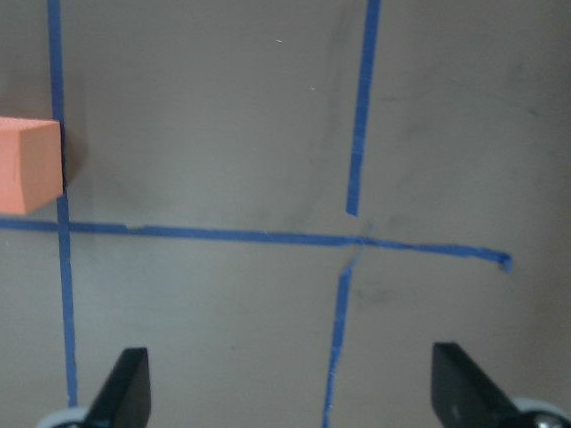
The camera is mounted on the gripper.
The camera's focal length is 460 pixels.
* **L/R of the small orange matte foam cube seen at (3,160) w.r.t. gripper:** Left
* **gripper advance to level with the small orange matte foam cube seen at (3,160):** 17.1 centimeters
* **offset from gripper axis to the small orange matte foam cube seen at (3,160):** Left by 18.9 centimeters; up by 6.1 centimeters
